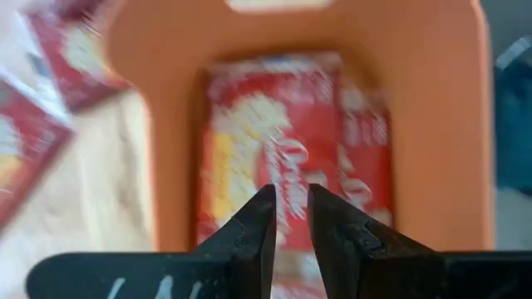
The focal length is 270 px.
After a left-right mirror of this image, would the part of the orange basket at x=416, y=41 sit in the right or left half?
left
To push the orange basket at x=416, y=41 off the nearer of the photo's left and right edges, which side of it do I poke, left or right?
left
Which side of the frame, right or left, is free of the red popcorn bag at x=34, y=131?
right
